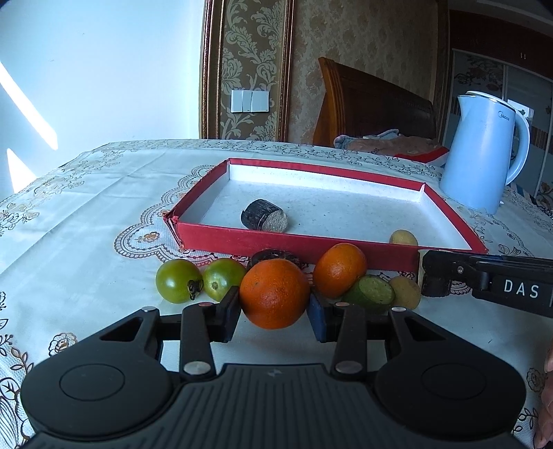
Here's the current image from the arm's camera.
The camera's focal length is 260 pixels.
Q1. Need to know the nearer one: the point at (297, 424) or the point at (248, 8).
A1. point at (297, 424)

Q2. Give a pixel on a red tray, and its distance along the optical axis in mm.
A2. (242, 240), 214 mm

